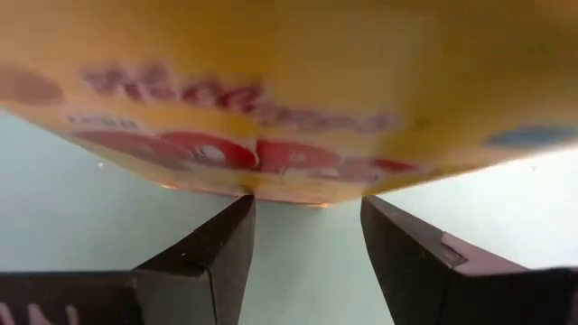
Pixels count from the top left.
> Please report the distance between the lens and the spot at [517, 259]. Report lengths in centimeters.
It's 14.3 centimeters away.
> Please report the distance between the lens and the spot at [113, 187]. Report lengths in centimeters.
It's 12.9 centimeters away.
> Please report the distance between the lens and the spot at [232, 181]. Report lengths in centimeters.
It's 10.9 centimeters away.
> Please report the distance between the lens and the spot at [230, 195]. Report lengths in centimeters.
It's 13.4 centimeters away.
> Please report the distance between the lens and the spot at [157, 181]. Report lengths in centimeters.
It's 12.7 centimeters away.
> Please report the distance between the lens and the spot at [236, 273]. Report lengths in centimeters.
It's 8.1 centimeters away.
